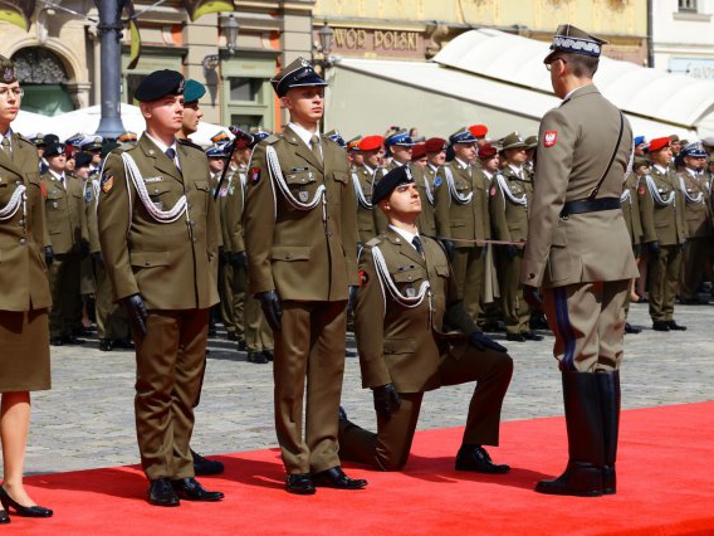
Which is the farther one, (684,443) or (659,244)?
(659,244)

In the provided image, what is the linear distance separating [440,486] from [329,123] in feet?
53.7

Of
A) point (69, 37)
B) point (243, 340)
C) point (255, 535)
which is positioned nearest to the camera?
point (255, 535)

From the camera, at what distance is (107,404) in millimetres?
12078

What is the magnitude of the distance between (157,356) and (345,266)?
105 cm

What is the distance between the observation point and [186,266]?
8019mm

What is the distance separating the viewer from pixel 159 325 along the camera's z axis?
7.96 meters

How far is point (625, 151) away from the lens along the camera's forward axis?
8.21m

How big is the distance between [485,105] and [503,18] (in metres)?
13.7

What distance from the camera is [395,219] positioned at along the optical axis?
9.10 metres

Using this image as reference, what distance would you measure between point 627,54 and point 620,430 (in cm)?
3037

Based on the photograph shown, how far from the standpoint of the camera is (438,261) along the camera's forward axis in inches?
358

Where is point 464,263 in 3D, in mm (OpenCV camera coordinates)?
(1071, -44, 17574)

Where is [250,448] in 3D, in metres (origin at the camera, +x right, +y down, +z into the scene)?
(-0.59, 1.01, 9.88)

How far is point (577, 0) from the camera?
127 feet

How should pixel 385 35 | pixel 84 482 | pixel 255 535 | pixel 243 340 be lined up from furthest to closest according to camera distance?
pixel 385 35 > pixel 243 340 > pixel 84 482 > pixel 255 535

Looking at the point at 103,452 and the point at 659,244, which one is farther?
the point at 659,244

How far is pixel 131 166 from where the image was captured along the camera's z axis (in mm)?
7973

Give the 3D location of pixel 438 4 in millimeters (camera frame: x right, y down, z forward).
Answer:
(1653, -5369, 35962)

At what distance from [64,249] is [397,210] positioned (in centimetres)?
865

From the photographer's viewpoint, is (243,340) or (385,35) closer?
(243,340)

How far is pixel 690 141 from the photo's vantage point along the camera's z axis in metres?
24.7

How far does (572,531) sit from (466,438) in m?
1.69
